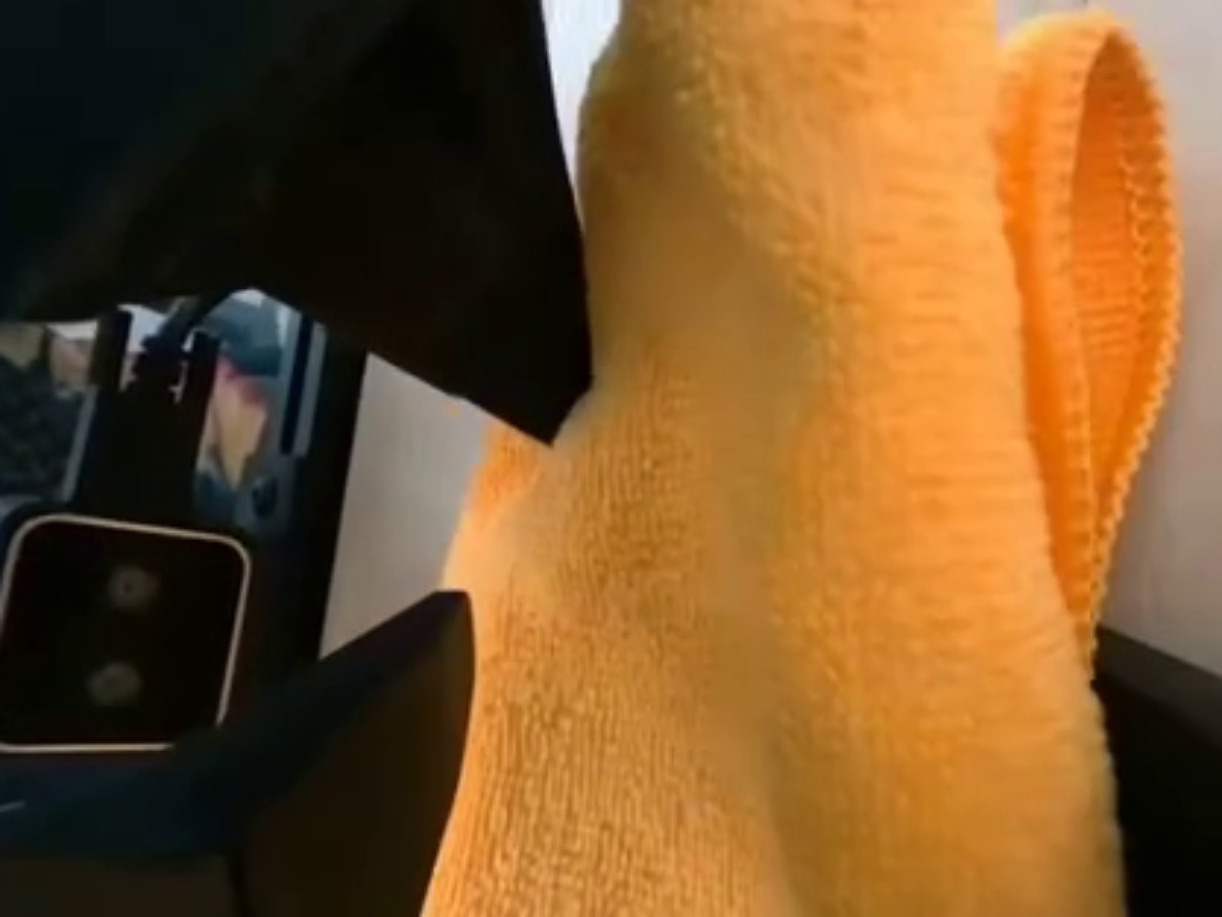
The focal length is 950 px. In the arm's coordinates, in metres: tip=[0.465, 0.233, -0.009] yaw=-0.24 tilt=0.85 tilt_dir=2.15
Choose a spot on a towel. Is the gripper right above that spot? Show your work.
Towel: pixel (816, 599)
Spot straight below the gripper: (760, 645)
Error right in the image ≈ 0.020 m
Error up in the image ≈ 0.004 m
Image right, in the arm's axes = (cos(yaw), sin(yaw)) = (cos(-0.24), sin(-0.24)) = (0.971, -0.238)
Image up, in the arm's axes = (-sin(yaw), cos(yaw)) = (0.238, 0.971)
Move = error right * image right + error up * image up = 0.020 * (0.971, -0.238) + 0.004 * (0.238, 0.971) = (0.020, -0.001) m
New position = tip + move = (0.465, 0.233) + (0.020, -0.001) = (0.485, 0.232) m
Distance to move = sqrt(0.020^2 + (-0.001)^2) = 0.02002 m
Lined up (within 0.02 m)? 0.02002 >= 0.02, so no
